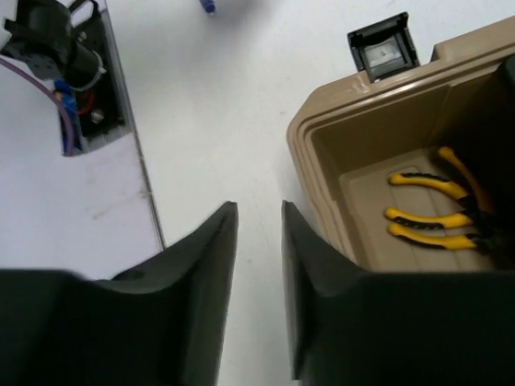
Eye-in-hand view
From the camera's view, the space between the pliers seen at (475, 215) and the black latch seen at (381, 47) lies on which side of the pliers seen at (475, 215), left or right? left
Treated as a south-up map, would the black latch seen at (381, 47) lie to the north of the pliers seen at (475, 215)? no
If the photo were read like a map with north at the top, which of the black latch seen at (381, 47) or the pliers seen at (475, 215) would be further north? the black latch
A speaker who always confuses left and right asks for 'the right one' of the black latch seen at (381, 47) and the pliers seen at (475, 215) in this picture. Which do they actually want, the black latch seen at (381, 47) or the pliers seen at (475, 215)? the black latch
